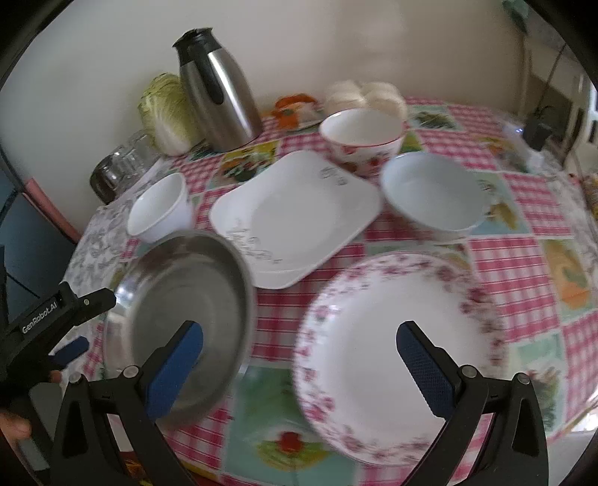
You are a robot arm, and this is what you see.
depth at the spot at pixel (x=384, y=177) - 21.2 cm
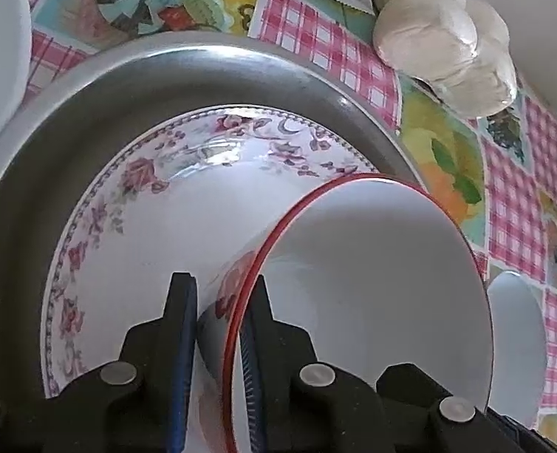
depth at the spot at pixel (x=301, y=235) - 15.4 cm
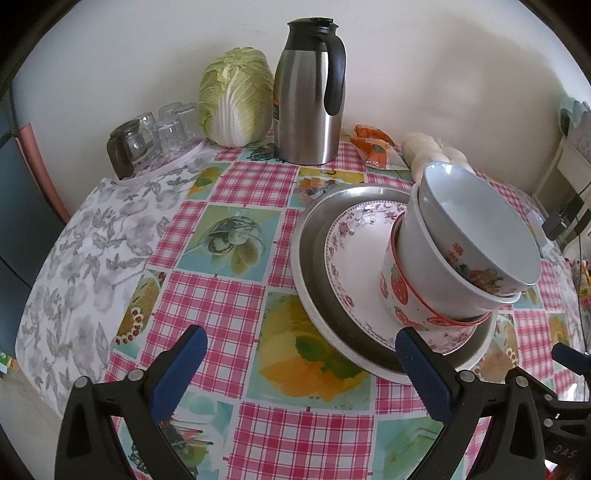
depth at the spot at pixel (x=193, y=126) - 41.0 cm
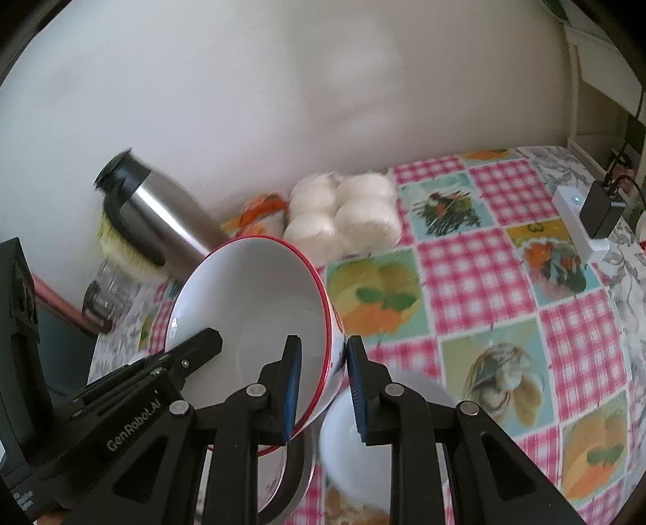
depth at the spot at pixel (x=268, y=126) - 39.1 cm
